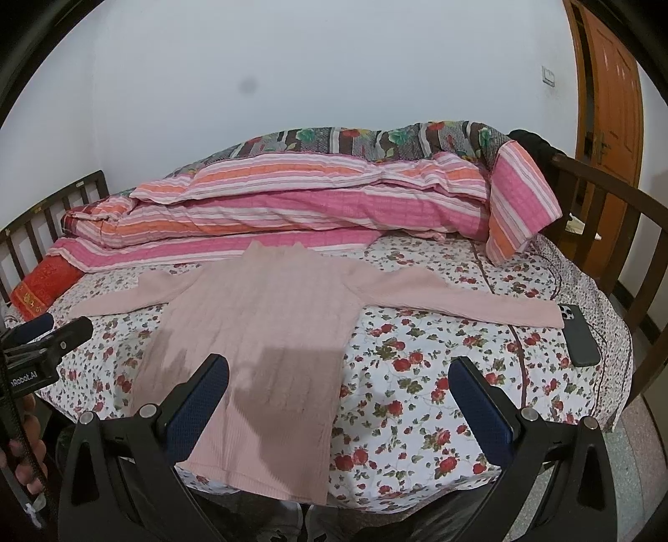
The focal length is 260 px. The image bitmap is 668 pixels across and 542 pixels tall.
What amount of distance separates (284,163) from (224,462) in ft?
2.173

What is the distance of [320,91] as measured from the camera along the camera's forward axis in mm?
646

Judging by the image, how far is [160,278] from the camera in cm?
51.8

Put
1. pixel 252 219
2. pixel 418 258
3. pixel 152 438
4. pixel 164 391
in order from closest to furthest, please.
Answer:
pixel 152 438 → pixel 164 391 → pixel 418 258 → pixel 252 219

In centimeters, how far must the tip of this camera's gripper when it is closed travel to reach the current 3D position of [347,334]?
24.1

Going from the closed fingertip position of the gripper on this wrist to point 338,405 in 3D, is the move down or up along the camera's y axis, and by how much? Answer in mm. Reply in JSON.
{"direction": "down", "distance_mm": 111}

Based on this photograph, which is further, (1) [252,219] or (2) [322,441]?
(1) [252,219]

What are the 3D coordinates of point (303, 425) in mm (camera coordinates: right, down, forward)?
(-43, 168, 270)

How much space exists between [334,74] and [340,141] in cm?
24.9

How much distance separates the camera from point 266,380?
314 millimetres

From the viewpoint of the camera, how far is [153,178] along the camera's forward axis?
2.783 feet

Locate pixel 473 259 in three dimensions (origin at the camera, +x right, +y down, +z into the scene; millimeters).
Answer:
(335, -62, 580)

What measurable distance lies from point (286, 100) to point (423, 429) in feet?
3.006

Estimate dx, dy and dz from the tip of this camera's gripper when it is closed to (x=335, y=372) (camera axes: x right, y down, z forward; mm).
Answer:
(-7, 78, 191)

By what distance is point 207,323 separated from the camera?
1.335 ft

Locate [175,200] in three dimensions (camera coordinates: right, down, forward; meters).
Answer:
(-0.467, -0.238, 0.599)

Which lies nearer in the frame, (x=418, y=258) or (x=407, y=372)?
(x=407, y=372)

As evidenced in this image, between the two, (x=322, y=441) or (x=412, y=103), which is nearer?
(x=322, y=441)

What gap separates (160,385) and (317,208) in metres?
0.514

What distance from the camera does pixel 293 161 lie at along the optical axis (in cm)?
62.5

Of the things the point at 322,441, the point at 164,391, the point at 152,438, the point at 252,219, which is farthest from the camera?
the point at 252,219

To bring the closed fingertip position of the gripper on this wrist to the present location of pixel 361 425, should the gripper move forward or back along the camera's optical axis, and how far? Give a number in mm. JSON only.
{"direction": "forward", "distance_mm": 145}

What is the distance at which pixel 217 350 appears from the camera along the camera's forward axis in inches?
13.85

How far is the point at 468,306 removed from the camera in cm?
40.8

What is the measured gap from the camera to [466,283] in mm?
479

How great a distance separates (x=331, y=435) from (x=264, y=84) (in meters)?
0.954

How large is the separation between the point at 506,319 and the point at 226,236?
717 mm
